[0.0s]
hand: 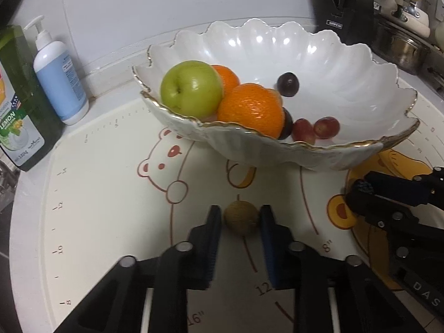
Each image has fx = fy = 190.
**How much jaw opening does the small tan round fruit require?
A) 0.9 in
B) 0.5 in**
A)

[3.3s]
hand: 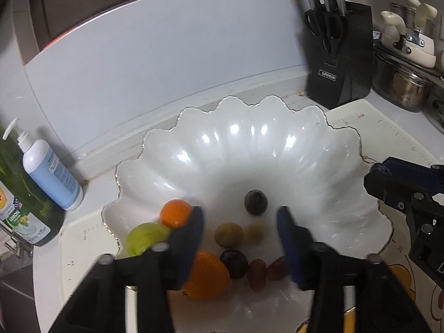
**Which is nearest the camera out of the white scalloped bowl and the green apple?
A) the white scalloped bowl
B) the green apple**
B)

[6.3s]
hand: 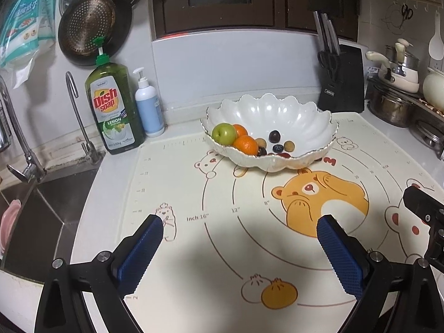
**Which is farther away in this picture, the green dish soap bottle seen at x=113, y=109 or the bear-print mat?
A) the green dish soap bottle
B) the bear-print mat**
A)

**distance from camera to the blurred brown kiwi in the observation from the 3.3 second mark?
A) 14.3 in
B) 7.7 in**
B)

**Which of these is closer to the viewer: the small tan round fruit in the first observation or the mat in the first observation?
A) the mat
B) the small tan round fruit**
B)

